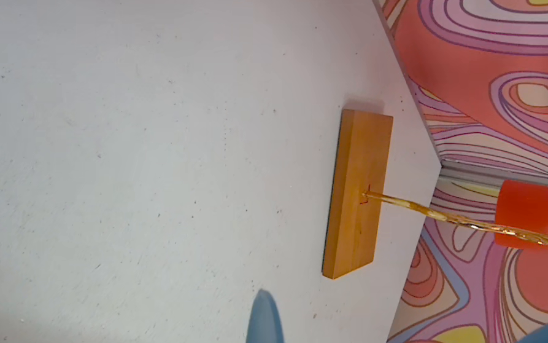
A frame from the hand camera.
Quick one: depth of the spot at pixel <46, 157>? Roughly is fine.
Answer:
27 centimetres
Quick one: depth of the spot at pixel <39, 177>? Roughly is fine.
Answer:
27 centimetres
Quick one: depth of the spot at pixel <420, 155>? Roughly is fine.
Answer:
78 centimetres
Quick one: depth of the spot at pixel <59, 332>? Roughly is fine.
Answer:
29 centimetres
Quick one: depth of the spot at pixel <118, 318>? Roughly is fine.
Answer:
33 centimetres
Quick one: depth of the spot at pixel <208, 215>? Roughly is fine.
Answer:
39 centimetres
